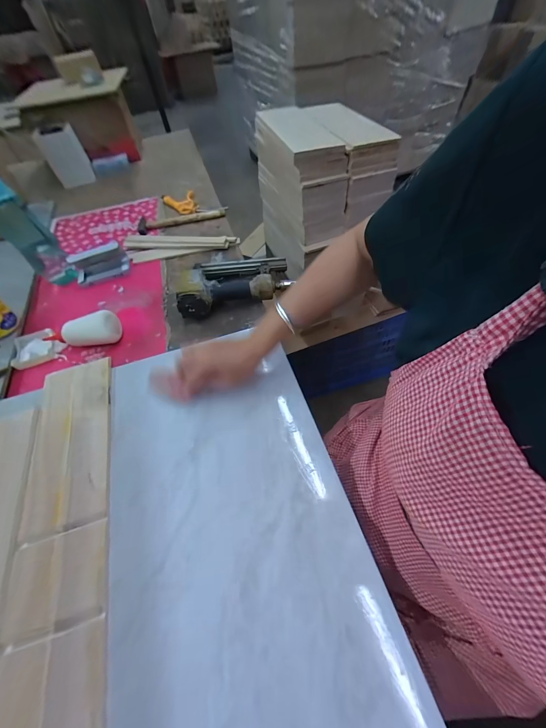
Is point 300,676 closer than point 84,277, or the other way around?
point 300,676

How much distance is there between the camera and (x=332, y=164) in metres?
0.51

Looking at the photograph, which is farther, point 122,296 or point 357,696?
point 122,296

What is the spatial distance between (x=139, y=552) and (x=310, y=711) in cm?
24.1

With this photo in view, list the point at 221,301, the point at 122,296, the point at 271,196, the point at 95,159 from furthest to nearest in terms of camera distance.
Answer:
the point at 95,159 → the point at 271,196 → the point at 122,296 → the point at 221,301

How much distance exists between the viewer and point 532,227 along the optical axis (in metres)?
0.17

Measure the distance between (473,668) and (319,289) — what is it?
1.550 ft

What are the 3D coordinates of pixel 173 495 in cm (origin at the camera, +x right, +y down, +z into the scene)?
(-13.9, 18.4, 37.7)

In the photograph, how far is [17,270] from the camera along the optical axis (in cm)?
67.5

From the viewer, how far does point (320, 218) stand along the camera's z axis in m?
0.59

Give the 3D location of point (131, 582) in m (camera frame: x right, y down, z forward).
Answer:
(-0.168, 0.261, 0.321)

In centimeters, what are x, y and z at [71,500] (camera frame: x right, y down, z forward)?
(-27.9, 18.9, 37.2)

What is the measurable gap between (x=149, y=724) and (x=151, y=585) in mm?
106

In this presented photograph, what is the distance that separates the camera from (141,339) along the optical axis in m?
0.56

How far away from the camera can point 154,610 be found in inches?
11.96

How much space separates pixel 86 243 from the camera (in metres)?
0.77

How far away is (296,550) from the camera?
0.33 meters

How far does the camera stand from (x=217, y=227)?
0.76 metres

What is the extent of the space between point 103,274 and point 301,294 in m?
0.56

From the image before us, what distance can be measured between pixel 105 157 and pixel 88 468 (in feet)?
3.86

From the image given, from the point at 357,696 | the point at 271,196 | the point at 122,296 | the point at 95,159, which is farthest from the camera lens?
the point at 95,159

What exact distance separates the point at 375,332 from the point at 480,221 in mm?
801

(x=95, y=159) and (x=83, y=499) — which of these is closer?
(x=83, y=499)
